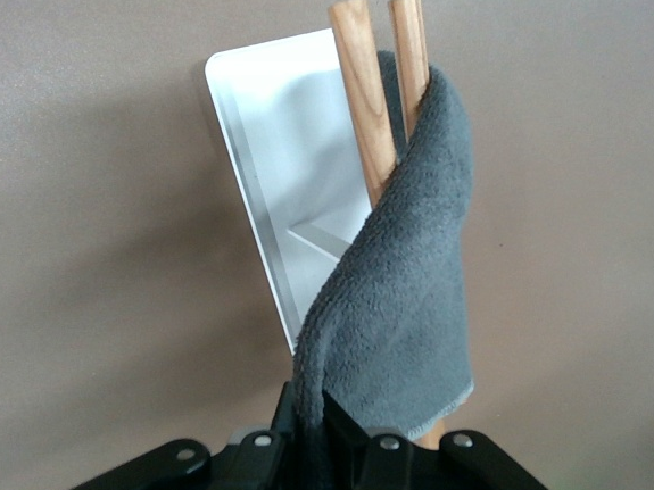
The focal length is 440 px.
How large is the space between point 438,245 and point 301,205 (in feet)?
0.500

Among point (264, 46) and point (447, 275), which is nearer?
point (447, 275)

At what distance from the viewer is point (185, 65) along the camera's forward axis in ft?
0.851

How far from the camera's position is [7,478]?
273 millimetres

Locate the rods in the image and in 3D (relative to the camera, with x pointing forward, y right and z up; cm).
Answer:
(364,88), at (17.2, 1.5, 6.1)

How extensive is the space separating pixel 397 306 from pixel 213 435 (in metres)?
0.235

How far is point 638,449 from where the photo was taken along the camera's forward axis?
0.632 m

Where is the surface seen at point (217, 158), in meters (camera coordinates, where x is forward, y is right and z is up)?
(0.279, -0.068, 0.054)

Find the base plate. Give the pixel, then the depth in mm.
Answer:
(272, 126), 284 mm

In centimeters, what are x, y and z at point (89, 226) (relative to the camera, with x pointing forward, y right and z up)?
(25.9, -13.8, 1.0)

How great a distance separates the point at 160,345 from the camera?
0.294m

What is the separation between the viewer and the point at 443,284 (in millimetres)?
190

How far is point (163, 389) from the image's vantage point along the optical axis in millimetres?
302

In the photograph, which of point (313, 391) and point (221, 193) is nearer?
point (313, 391)

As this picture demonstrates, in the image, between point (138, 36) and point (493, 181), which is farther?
point (493, 181)

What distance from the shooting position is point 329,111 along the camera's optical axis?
29.6cm

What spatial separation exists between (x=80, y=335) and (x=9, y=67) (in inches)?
5.98

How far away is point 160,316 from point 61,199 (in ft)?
0.300

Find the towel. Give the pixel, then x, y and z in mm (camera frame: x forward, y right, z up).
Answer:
(414, 287), at (163, 33, -16)

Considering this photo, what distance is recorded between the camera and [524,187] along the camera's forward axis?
0.395m
